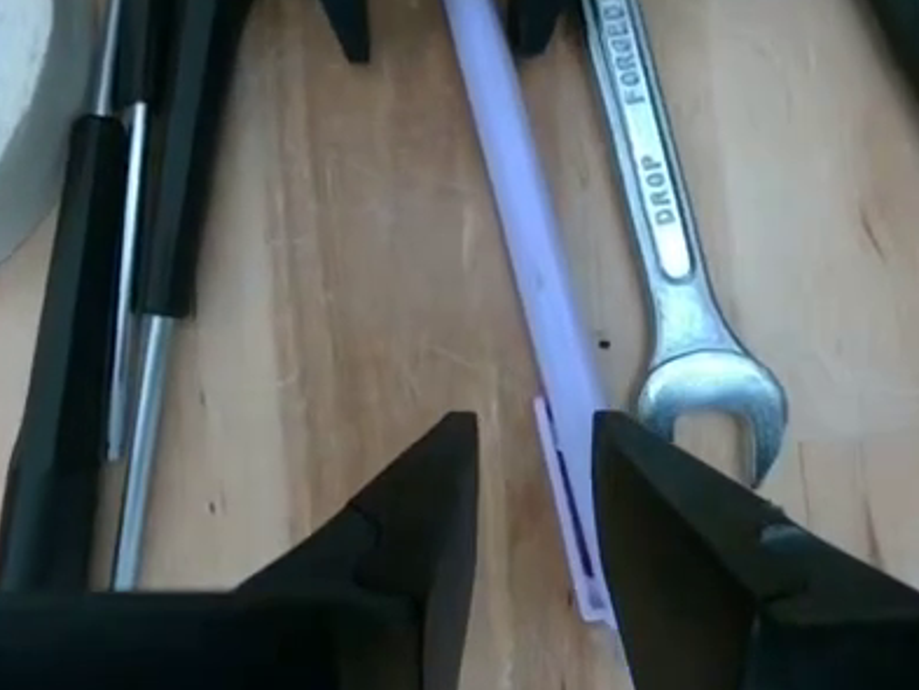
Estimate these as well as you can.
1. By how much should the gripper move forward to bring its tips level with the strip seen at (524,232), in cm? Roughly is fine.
approx. 3 cm
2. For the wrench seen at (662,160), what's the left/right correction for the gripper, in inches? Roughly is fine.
right 1 in
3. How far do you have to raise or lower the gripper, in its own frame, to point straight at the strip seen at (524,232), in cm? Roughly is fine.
up 2 cm
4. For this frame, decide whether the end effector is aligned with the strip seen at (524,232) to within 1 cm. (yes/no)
no
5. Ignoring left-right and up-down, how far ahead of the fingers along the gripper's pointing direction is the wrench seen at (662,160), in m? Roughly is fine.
approx. 0.04 m
